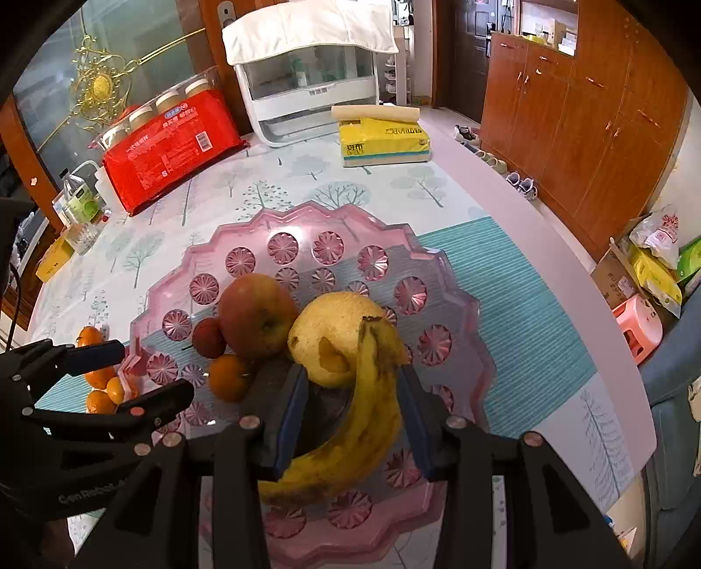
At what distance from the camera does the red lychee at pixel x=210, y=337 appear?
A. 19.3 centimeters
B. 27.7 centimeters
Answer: A. 19.3 centimeters
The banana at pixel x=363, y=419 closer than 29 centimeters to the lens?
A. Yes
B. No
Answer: A. Yes
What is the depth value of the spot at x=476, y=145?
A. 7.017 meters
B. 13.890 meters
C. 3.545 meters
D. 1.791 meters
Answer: D. 1.791 meters
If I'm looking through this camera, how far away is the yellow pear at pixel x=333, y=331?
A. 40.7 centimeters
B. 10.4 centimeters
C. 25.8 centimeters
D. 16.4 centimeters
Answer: D. 16.4 centimeters
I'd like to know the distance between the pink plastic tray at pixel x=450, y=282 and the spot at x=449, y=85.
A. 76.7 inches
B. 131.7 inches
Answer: B. 131.7 inches
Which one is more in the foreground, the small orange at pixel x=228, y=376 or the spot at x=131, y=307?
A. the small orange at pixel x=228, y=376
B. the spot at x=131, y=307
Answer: A. the small orange at pixel x=228, y=376
